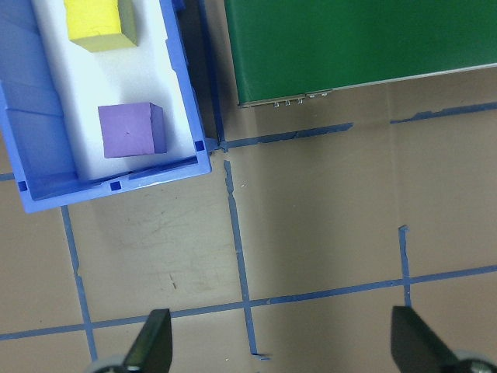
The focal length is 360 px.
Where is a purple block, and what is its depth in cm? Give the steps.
Position in the image: (130, 129)
Edge pixels: (102, 132), (164, 127)
Size in pixels = √((164 - 102)² + (132 - 127)²) = 62 px
True size ≈ 7.4 cm
Distance from the camera = focal length · true size / size in pixels = 360 · 7.4 / 62 = 43.0 cm
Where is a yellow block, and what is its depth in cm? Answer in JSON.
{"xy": [97, 22], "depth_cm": 40.0}
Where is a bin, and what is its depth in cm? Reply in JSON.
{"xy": [31, 148], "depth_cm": 39.4}
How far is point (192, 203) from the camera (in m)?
0.519
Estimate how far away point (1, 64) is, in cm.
37.4
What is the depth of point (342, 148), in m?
0.508
